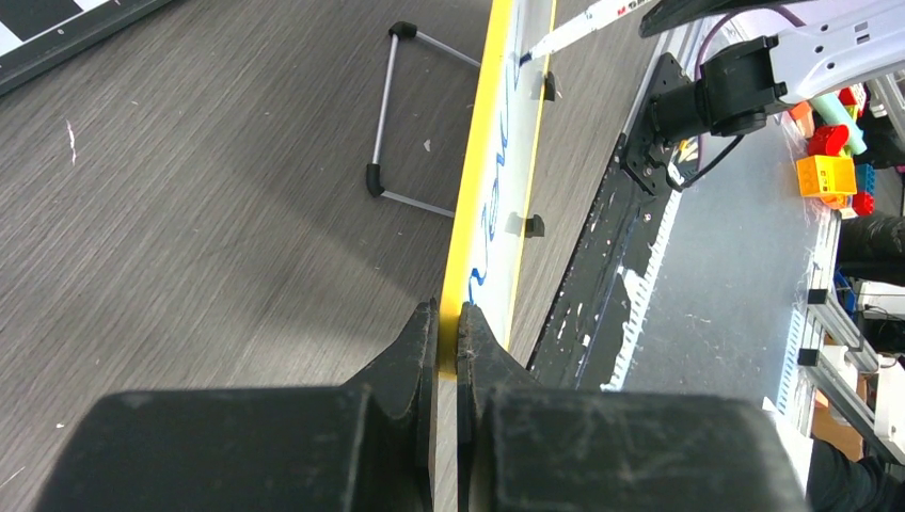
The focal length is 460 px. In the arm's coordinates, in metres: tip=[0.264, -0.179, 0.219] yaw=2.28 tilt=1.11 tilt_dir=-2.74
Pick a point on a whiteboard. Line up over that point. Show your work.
Whiteboard: at (470, 276)
Where the gripper would land: (295, 322)
Gap right in the picture ≈ -0.002 m
Gap up in the picture ≈ 0.011 m
Picture right, in the arm's axes = (cos(yaw), sin(yaw)) = (cos(2.28), sin(2.28)) = (-0.651, 0.759)
Picture up, in the arm's axes = (-sin(yaw), cos(yaw)) = (-0.759, -0.651)
Move = gap right × picture right + gap up × picture up = -0.002 × (-0.651, 0.759) + 0.011 × (-0.759, -0.651) = (-0.007, -0.009) m
New position = tip + move = (0.264, -0.179) + (-0.007, -0.009) = (0.257, -0.188) m
Distance to move = √((-0.007)² + (-0.009)²) = 0.011 m
Lined up before moving (within 0.02 m)? 0.011 < 0.02, so yes
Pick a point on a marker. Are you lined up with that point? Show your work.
Marker: at (583, 21)
Where the gripper would land: (295, 322)
Gap right in the picture ≈ 0.064 m
Gap up in the picture ≈ 0.123 m
Picture right, in the arm's axes = (cos(yaw), sin(yaw)) = (cos(2.28), sin(2.28)) = (-0.651, 0.759)
Picture up, in the arm's axes = (-sin(yaw), cos(yaw)) = (-0.759, -0.651)
Move = gap right × picture right + gap up × picture up = 0.064 × (-0.651, 0.759) + 0.123 × (-0.759, -0.651) = (-0.135, -0.031) m
New position = tip + move = (0.264, -0.179) + (-0.135, -0.031) = (0.129, -0.210) m
Distance to move = √((-0.135)² + (-0.031)²) = 0.139 m
Lined up (within 0.02 m)? 0.139 ≥ 0.02, so no
